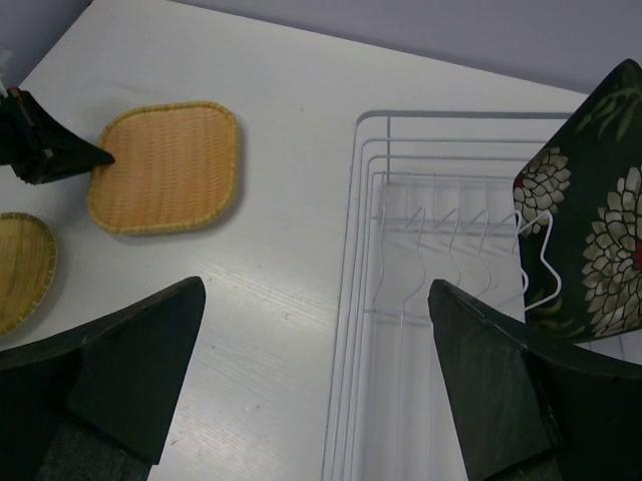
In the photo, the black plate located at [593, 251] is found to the right of the gripper.
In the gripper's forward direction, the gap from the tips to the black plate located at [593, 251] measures twelve centimetres.
